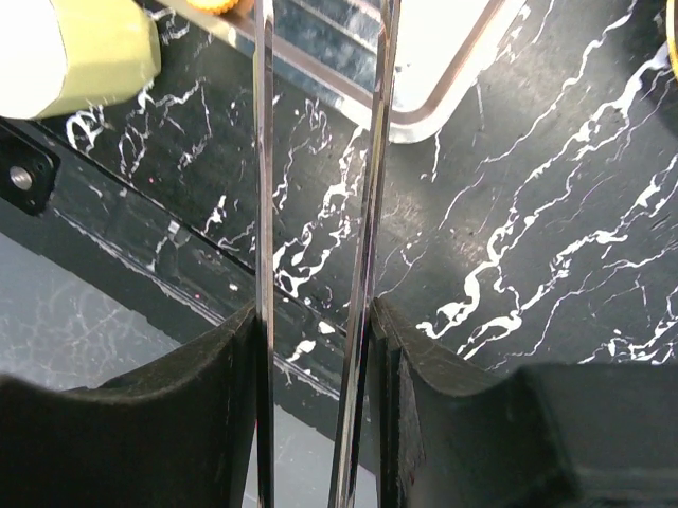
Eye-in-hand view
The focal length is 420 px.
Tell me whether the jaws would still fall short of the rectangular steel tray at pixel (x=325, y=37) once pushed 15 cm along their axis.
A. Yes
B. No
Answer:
A.
